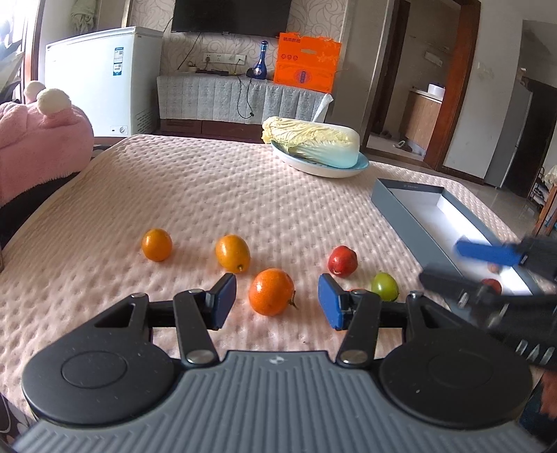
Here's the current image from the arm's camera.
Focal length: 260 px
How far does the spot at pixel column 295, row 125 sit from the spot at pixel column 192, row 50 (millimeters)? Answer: 1889 millimeters
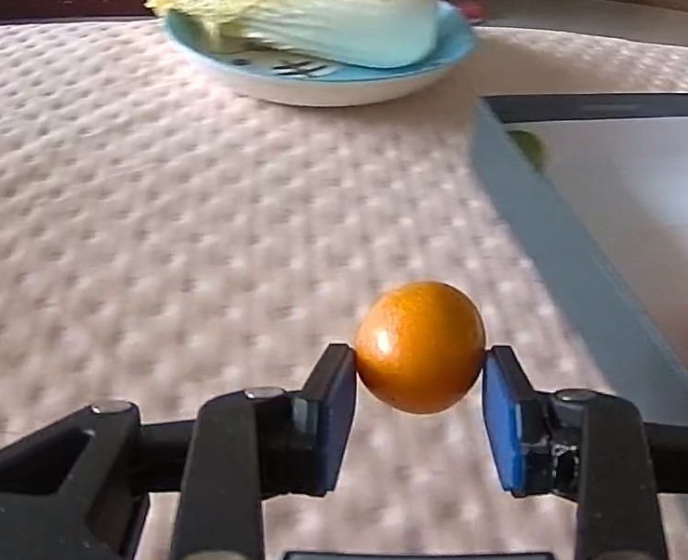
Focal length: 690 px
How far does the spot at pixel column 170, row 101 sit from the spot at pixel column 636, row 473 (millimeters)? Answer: 372 millimeters
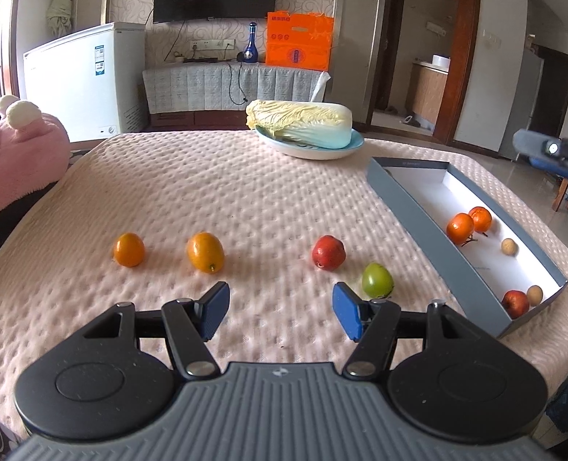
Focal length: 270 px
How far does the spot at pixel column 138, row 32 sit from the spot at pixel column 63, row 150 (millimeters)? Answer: 1772 millimeters
